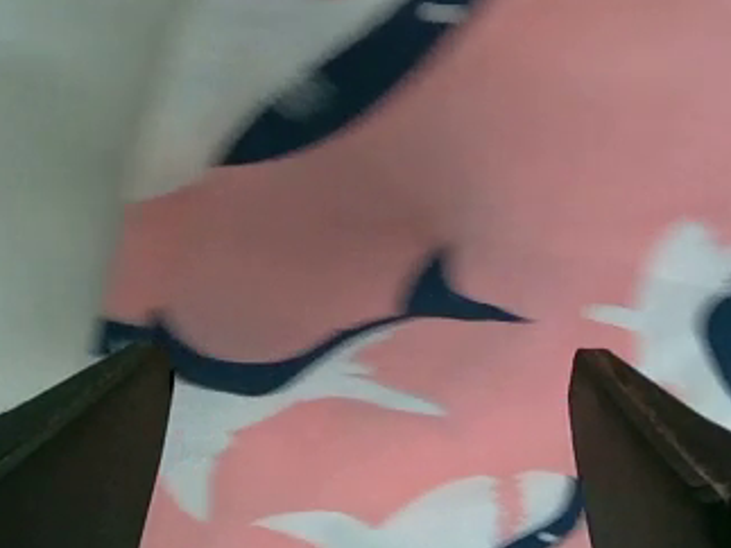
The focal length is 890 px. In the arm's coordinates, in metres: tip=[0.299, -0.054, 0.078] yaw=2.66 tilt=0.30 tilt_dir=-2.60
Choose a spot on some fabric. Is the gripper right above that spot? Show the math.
Fabric: at (698, 44)
Spot straight below the gripper: (330, 173)
Error right in the picture ≈ 0.079 m
Error up in the picture ≈ 0.028 m
Picture right, in the arm's axes = (cos(yaw), sin(yaw)) = (cos(2.66), sin(2.66)) = (-0.886, 0.463)
Picture up, in the arm's axes = (-sin(yaw), cos(yaw)) = (-0.463, -0.886)
Move = error right × picture right + error up × picture up = 0.079 × (-0.886, 0.463) + 0.028 × (-0.463, -0.886) = (-0.083, 0.012) m
Goal = tip + move = (0.299, -0.054) + (-0.083, 0.012) = (0.216, -0.042) m
Distance to move = √((-0.083)² + 0.012²) = 0.084 m
Lined up (within 0.02 m)? 0.084 ≥ 0.02, so no
